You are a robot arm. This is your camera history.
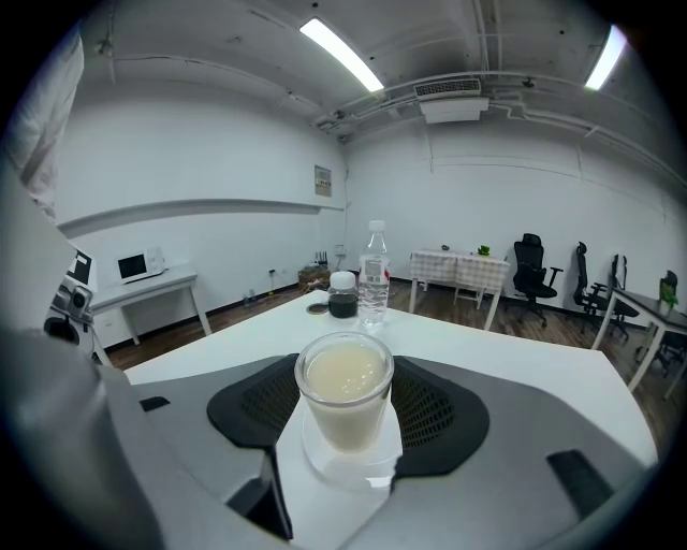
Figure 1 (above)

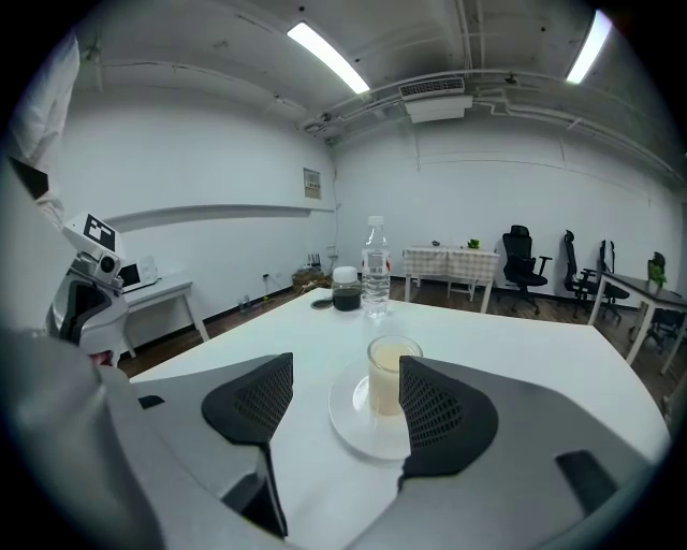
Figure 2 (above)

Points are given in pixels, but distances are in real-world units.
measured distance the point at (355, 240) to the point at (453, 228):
1.85 meters
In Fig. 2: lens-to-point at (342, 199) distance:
3.25 meters
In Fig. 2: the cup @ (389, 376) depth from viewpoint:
0.13 meters
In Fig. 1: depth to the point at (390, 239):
2.95 meters
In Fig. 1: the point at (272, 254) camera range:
2.37 meters
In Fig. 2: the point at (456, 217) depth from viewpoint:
2.22 meters
